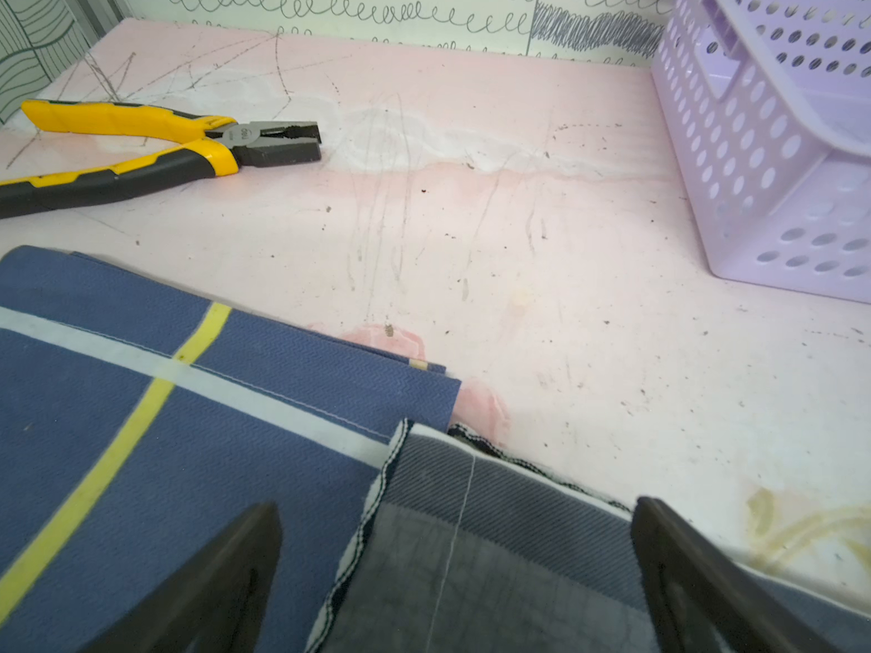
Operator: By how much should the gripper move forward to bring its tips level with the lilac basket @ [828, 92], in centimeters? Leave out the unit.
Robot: 29.7
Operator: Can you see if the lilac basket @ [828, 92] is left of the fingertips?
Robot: nope
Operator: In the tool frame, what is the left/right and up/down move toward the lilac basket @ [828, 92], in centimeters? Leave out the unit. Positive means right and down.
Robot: 31.3, -9.9
